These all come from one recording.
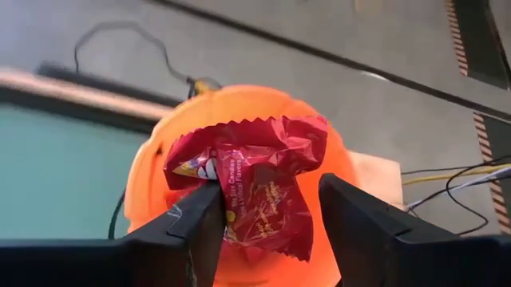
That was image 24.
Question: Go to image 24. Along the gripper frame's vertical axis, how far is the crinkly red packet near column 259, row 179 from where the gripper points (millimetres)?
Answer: I'd say 11 mm up.

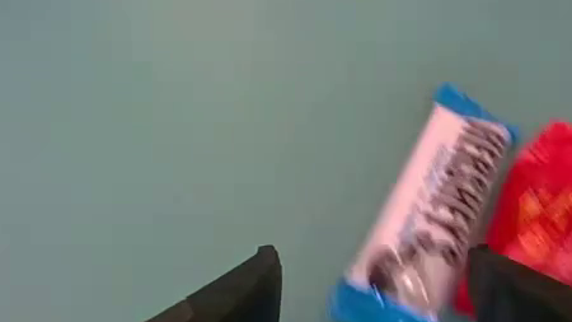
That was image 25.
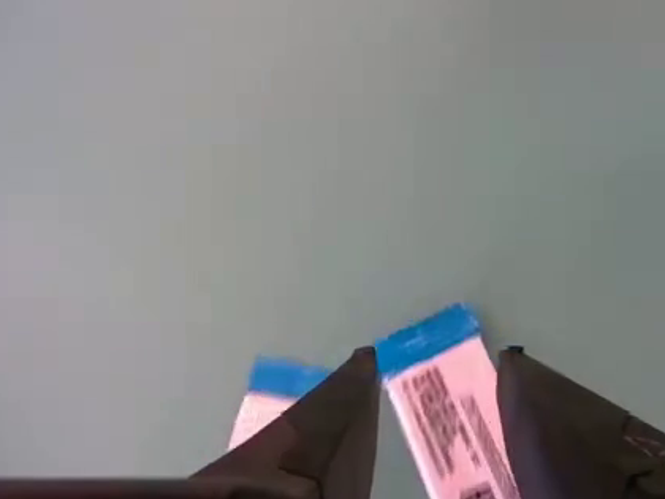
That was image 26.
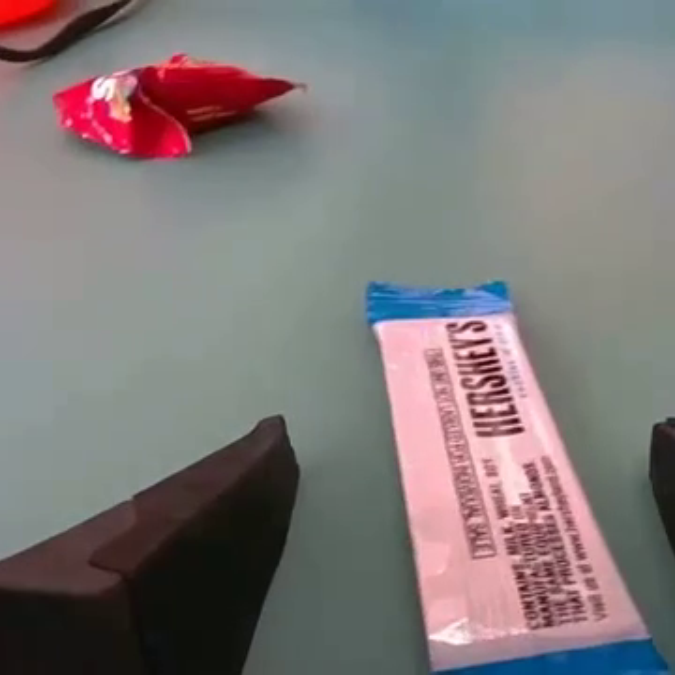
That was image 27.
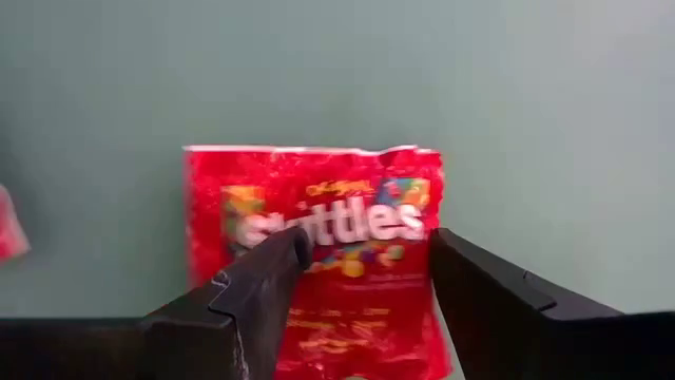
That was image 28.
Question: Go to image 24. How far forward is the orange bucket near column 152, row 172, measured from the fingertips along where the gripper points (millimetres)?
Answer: 67 mm from the fingertips.

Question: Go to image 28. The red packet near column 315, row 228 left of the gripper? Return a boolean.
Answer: True

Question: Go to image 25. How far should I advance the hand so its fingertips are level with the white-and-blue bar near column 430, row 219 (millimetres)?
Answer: The white-and-blue bar near column 430, row 219 is 18 mm ahead.

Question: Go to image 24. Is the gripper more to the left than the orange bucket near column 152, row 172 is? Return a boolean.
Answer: False

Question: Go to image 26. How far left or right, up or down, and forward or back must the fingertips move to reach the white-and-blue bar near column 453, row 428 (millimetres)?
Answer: Roughly 6 mm right, 26 mm down and 17 mm forward.

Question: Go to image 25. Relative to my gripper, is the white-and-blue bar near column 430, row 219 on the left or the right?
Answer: The answer is right.

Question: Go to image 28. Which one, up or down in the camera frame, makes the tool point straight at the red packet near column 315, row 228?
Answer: It has to go up to point at the red packet near column 315, row 228.

